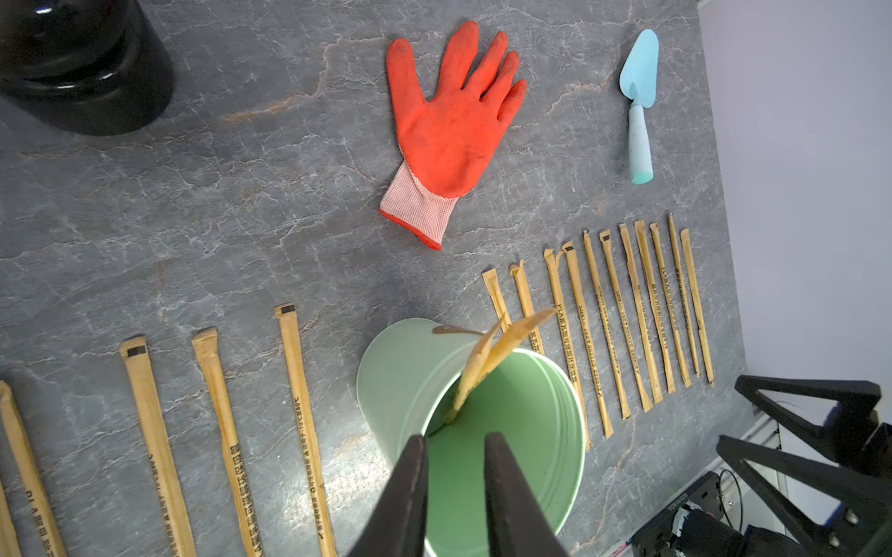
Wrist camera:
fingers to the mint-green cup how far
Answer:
around 142mm
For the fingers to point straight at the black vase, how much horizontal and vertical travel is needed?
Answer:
left 180mm, then up 106mm
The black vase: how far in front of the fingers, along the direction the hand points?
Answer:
around 120mm
